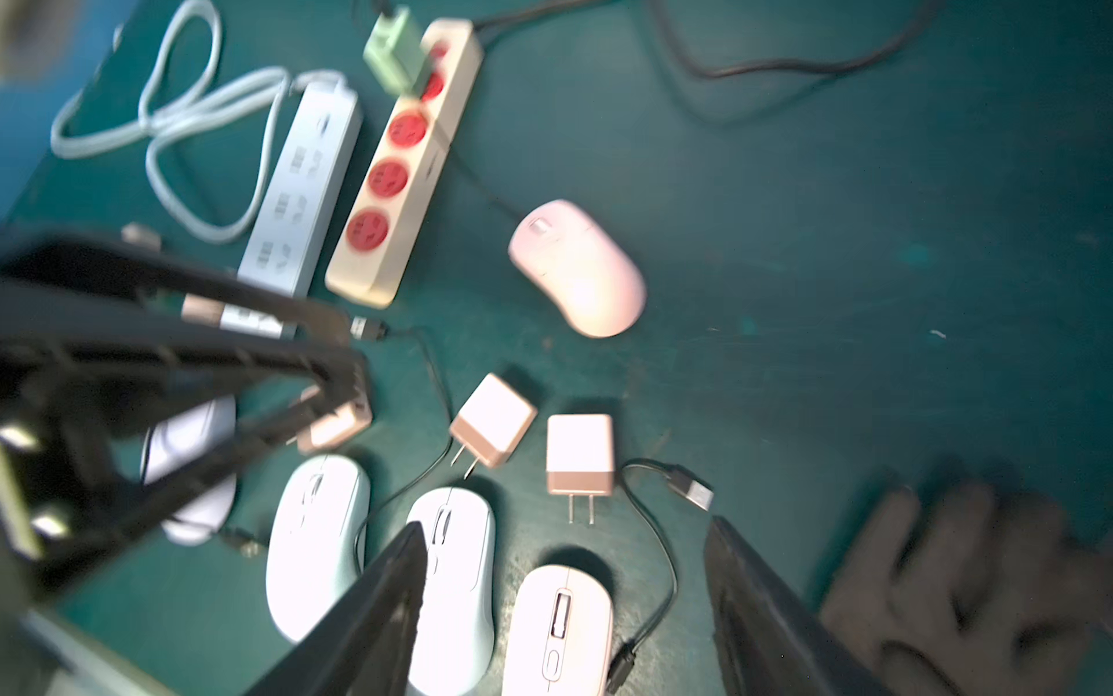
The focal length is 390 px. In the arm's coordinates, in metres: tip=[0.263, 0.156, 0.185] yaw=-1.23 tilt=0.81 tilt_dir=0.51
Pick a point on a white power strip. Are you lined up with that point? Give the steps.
White power strip: pixel (301, 187)
Where the gripper would land, going straight down: (612, 502)
Error right in the image ~ -0.256 m
Error up in the image ~ 0.232 m
Image right, in the arm's axes = (cos(yaw), sin(yaw)) = (cos(-1.23), sin(-1.23)) = (0.334, -0.942)
Image up, in the arm's axes = (-sin(yaw), cos(yaw)) = (0.942, 0.334)
Move = error right * image right + error up * image up = -0.256 * (0.334, -0.942) + 0.232 * (0.942, 0.334) = (0.133, 0.319) m
Target = tip + move = (0.263, 0.156) + (0.133, 0.319) = (0.396, 0.475) m
Distance to move = sqrt(0.133**2 + 0.319**2) = 0.346 m
Lined up (within 0.02 m)? 0.346 >= 0.02, so no
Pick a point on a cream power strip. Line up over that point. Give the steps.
Cream power strip: pixel (404, 163)
Where the gripper would land, going straight down: (612, 502)
Error right in the image ~ -0.161 m
Error up in the image ~ 0.243 m
Image right, in the arm's axes = (cos(yaw), sin(yaw)) = (cos(-1.23), sin(-1.23)) = (0.334, -0.942)
Image up, in the arm's axes = (-sin(yaw), cos(yaw)) = (0.942, 0.334)
Move = error right * image right + error up * image up = -0.161 * (0.334, -0.942) + 0.243 * (0.942, 0.334) = (0.175, 0.233) m
Target = tip + move = (0.263, 0.156) + (0.175, 0.233) = (0.438, 0.389) m
Distance to move = sqrt(0.175**2 + 0.233**2) = 0.291 m
Lined up to begin with (within 0.02 m)? 0.291 >= 0.02, so no
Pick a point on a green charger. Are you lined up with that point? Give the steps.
Green charger: pixel (394, 51)
Where the gripper would land, going straight down: (612, 502)
Error right in the image ~ -0.153 m
Error up in the image ~ 0.304 m
Image right, in the arm's axes = (cos(yaw), sin(yaw)) = (cos(-1.23), sin(-1.23)) = (0.334, -0.942)
Image up, in the arm's axes = (-sin(yaw), cos(yaw)) = (0.942, 0.334)
Move = error right * image right + error up * image up = -0.153 * (0.334, -0.942) + 0.304 * (0.942, 0.334) = (0.235, 0.246) m
Target = tip + move = (0.263, 0.156) + (0.235, 0.246) = (0.498, 0.402) m
Distance to move = sqrt(0.235**2 + 0.246**2) = 0.340 m
Lined up (within 0.02 m)? 0.340 >= 0.02, so no
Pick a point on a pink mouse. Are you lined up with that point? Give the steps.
Pink mouse: pixel (577, 269)
Where the gripper would land, going straight down: (612, 502)
Error right in the image ~ -0.018 m
Error up in the image ~ 0.144 m
Image right, in the arm's axes = (cos(yaw), sin(yaw)) = (cos(-1.23), sin(-1.23)) = (0.334, -0.942)
Image up, in the arm's axes = (-sin(yaw), cos(yaw)) = (0.942, 0.334)
Move = error right * image right + error up * image up = -0.018 * (0.334, -0.942) + 0.144 * (0.942, 0.334) = (0.130, 0.065) m
Target = tip + move = (0.263, 0.156) + (0.130, 0.065) = (0.393, 0.221) m
Distance to move = sqrt(0.130**2 + 0.065**2) = 0.145 m
Lined up (within 0.02 m)? 0.145 >= 0.02, so no
